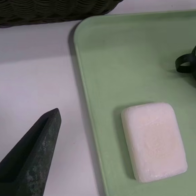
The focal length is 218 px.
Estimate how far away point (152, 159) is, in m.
0.235
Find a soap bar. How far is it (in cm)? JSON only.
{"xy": [154, 141], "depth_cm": 24.0}
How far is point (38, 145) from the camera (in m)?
0.091
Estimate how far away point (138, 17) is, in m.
0.299
